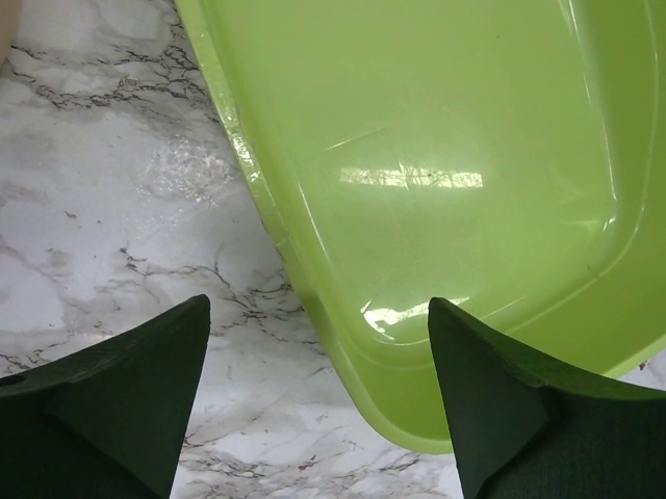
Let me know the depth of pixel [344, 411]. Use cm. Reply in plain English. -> In camera coordinates, pixel [344, 411] has a depth of 28.2 cm.
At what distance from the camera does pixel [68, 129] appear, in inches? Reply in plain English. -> From where the picture was taken, pixel [68, 129] is about 8.7 in away.
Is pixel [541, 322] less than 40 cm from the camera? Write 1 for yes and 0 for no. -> 1
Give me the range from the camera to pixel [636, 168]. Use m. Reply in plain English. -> The range from the camera to pixel [636, 168] is 0.296 m.
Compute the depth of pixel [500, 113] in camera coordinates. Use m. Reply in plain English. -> From the lens, pixel [500, 113] is about 0.282 m away.
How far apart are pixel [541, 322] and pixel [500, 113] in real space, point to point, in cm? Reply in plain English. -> Measured point to point, pixel [541, 322] and pixel [500, 113] are 15.0 cm apart.
